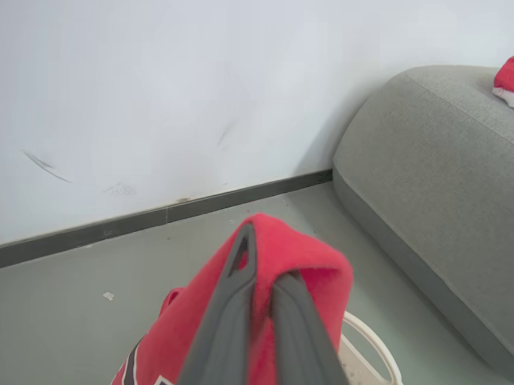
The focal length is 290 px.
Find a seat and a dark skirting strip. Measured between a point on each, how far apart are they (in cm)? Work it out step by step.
Seat: pixel (480, 193), depth ≈ 40.3 cm
Dark skirting strip: pixel (182, 211), depth ≈ 54.7 cm
Gap across the image ≈ 45.7 cm
Depth gap = 54.7 − 40.3 = 14.4 cm
Total distance = √(gap across the image² + depth gap²) = √(45.7² + 14.4²) = 47.9 cm
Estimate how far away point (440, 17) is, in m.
0.529
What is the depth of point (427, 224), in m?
0.472
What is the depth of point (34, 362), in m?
0.341
